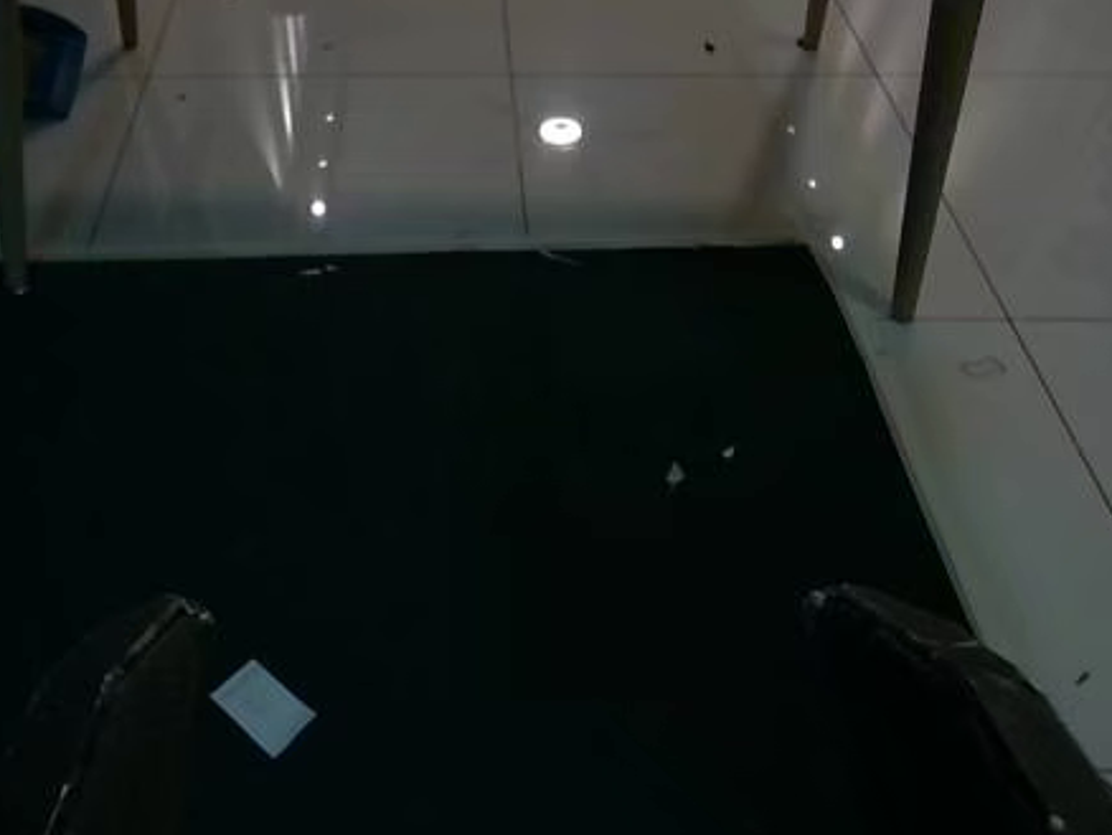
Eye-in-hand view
Does the small white scrap at (265,706) stretch wider than 100 millimetres?
No.
What's the camera depth reading for the table legs at (950,95)?
1009 millimetres from the camera.
Between the small white scrap at (265,706) and the table legs at (950,95), how far is it?
Roughly 864 millimetres.
